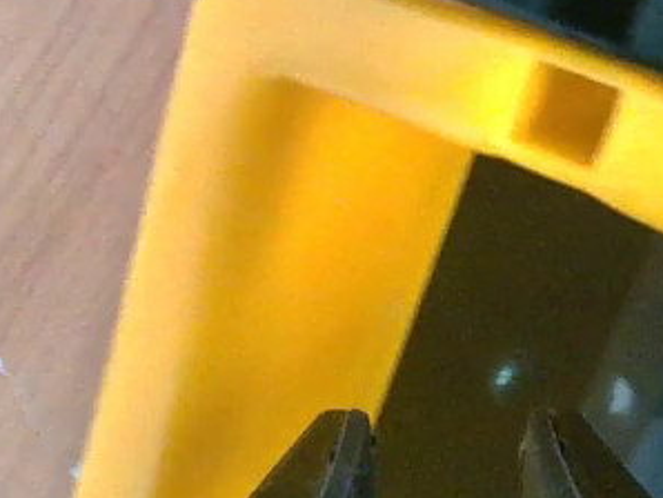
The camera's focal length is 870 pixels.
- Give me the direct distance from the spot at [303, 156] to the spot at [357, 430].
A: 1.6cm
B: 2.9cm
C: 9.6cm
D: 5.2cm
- B
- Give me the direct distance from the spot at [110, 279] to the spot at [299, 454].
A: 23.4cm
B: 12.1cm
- B
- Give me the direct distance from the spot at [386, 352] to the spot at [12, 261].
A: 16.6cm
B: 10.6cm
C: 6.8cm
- B
